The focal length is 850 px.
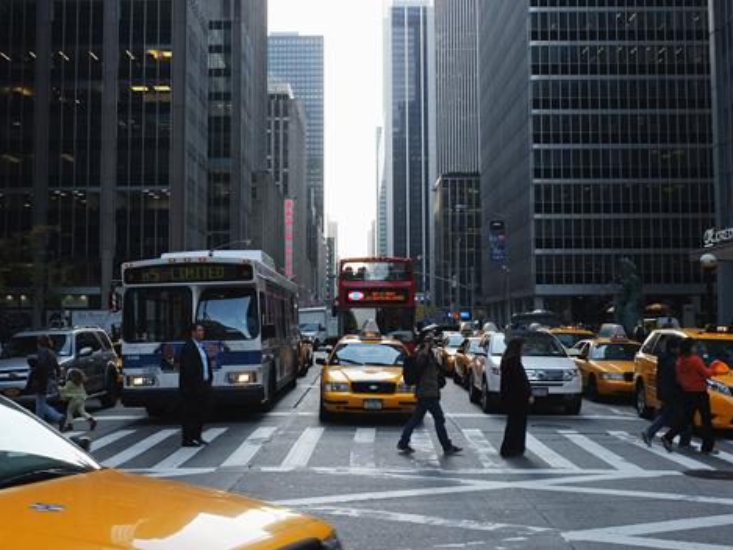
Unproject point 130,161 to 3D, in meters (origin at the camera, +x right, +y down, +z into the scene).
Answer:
(-20.72, -9.94, 73.59)

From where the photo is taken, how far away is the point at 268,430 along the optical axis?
14872 mm

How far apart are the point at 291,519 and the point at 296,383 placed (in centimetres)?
2302

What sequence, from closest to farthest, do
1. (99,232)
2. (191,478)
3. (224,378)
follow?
(191,478) < (224,378) < (99,232)

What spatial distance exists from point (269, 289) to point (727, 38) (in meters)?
46.5

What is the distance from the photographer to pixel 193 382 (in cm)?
1269

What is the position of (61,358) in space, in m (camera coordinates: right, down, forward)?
(-6.59, 1.81, 18.10)

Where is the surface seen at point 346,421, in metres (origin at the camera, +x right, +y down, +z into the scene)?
(-0.39, 2.80, 16.26)

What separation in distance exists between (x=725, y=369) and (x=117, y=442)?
9926mm

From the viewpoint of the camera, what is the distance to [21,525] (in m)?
3.13

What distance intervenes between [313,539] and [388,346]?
14.0 meters

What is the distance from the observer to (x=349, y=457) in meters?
11.8

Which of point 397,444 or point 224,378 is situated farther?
point 224,378

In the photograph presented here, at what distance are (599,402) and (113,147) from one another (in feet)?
200

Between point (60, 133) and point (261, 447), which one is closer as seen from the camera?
point (261, 447)

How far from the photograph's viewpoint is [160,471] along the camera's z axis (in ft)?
34.8

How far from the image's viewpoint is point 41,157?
72.2 metres

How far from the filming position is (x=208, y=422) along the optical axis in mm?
16446

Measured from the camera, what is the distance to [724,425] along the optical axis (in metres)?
13.8

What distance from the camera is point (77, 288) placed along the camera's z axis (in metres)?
70.7

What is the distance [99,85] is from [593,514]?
72.8m

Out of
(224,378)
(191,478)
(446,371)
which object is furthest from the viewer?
(446,371)

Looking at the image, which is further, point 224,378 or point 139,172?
point 139,172
